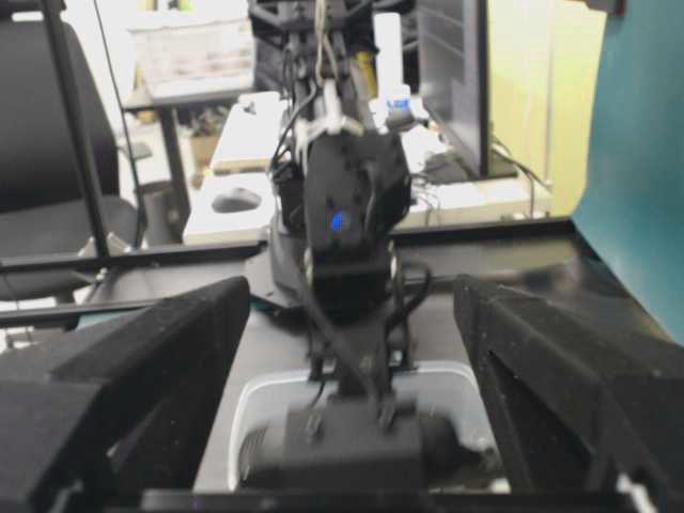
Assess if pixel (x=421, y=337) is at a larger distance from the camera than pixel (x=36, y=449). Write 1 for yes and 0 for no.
1

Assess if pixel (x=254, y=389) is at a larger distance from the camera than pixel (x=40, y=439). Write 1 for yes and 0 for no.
1

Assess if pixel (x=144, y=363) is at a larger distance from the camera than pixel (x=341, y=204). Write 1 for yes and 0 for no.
0

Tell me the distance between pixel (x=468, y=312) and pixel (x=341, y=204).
~0.309 meters.

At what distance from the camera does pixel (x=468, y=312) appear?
~0.144 meters.

